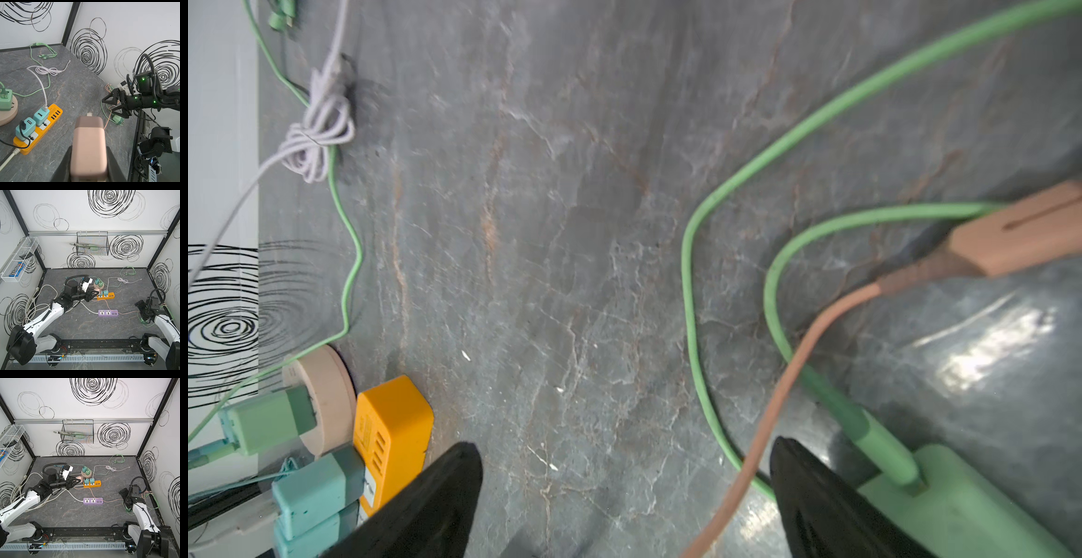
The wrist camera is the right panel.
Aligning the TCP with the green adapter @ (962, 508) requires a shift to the right.
